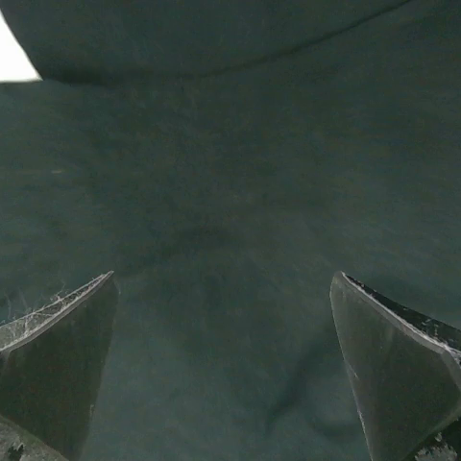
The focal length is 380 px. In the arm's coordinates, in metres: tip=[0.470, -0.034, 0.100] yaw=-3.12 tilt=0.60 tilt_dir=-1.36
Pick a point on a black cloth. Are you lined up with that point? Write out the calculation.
Black cloth: at (225, 154)
Going straight down, the gripper lands at: (243, 226)
Gap right in the image ≈ -0.010 m
Gap up in the image ≈ 0.043 m
Image right, in the arm's axes = (cos(yaw), sin(yaw)) = (cos(-3.12), sin(-3.12)) = (-1.000, -0.022)
Image up, in the arm's axes = (-sin(yaw), cos(yaw)) = (0.022, -1.000)
Move = gap right * image right + gap up * image up = -0.010 * (-1.000, -0.022) + 0.043 * (0.022, -1.000) = (0.011, -0.043) m
Target = tip + move = (0.470, -0.034) + (0.011, -0.043) = (0.481, -0.077) m
Distance to move = sqrt(0.011^2 + (-0.043)^2) = 0.044 m
Lined up (within 0.02 m)? 0.044 >= 0.02, so no
